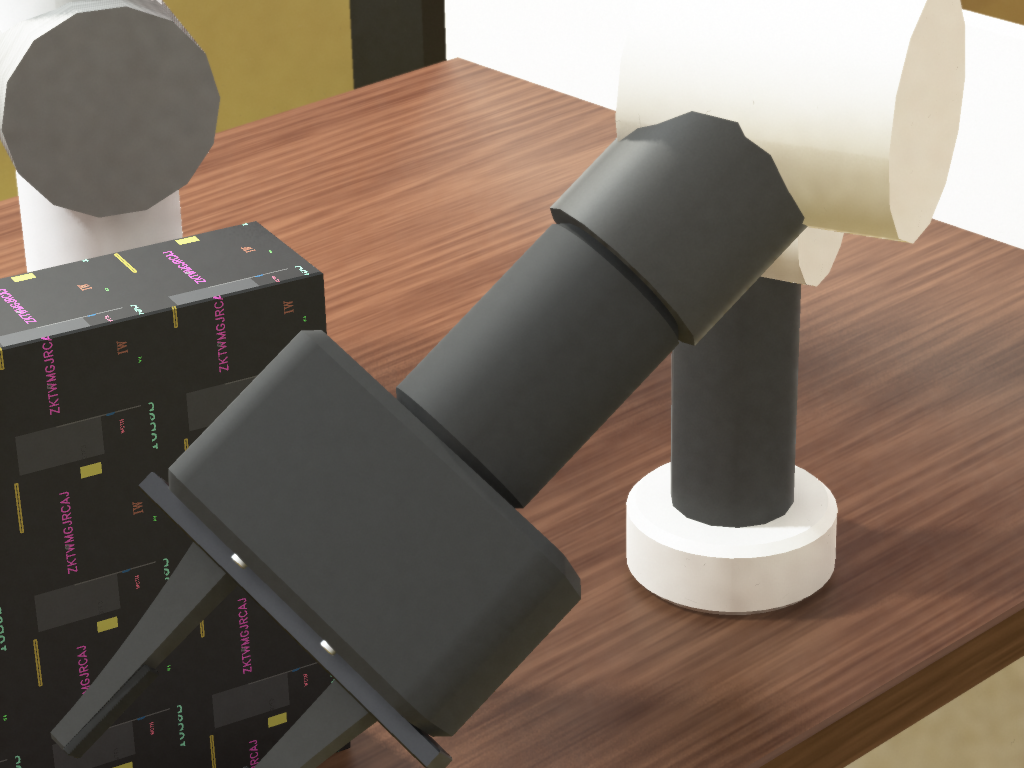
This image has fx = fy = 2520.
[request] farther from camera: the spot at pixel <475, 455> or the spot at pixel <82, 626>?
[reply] The more distant is the spot at pixel <82, 626>.
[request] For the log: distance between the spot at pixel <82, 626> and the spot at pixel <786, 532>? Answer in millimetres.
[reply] About 325 mm apart.
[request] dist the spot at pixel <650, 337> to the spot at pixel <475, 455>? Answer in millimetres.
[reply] I get 57 mm.
